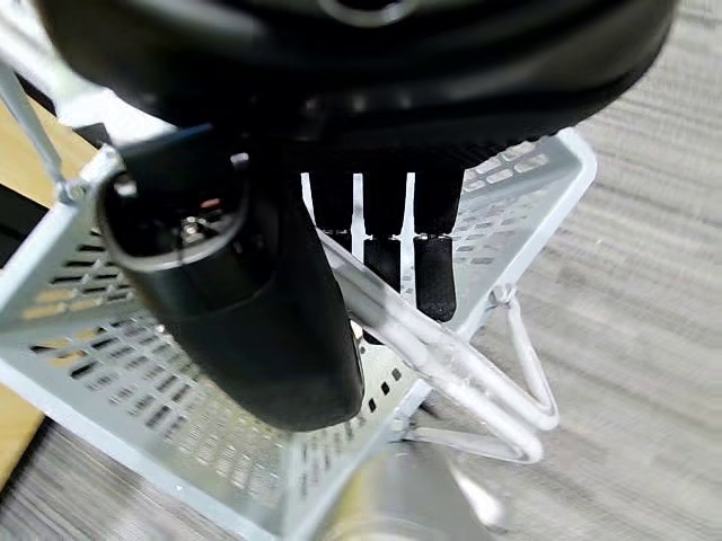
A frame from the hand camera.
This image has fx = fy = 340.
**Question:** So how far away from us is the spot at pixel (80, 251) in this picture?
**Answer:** 0.244m

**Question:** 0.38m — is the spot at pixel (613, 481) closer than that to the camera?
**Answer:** no

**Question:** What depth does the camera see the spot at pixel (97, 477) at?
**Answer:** 0.603m

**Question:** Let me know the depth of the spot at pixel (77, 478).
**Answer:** 0.607m

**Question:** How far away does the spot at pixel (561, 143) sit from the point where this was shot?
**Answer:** 0.239m

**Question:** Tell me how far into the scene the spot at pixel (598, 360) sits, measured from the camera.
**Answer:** 0.559m

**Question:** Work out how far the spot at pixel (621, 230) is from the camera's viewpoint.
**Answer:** 0.618m

